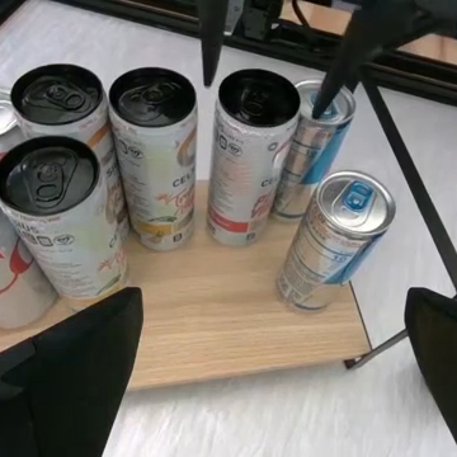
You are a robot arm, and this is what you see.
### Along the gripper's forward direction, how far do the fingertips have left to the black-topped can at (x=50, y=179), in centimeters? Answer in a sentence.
Ignoring sideways offset, the black-topped can at (x=50, y=179) is ahead of the fingertips along the tool axis by 12.0 centimeters.

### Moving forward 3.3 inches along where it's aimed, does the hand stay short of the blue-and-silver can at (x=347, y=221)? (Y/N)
Y.

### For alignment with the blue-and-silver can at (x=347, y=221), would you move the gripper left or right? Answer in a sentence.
With the gripper as reference, the blue-and-silver can at (x=347, y=221) sits to the right.

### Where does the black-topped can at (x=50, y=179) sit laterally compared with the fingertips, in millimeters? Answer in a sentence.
Measured sideways from the fingers, the position of the black-topped can at (x=50, y=179) is 109 millimeters to the left.

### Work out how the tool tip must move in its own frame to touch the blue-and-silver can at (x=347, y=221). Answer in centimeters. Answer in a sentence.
Using the gripper's own axes, the move from the fingertips to the blue-and-silver can at (x=347, y=221) is 6.1 centimeters to the right, 2.6 centimeters down and 14.9 centimeters forward.

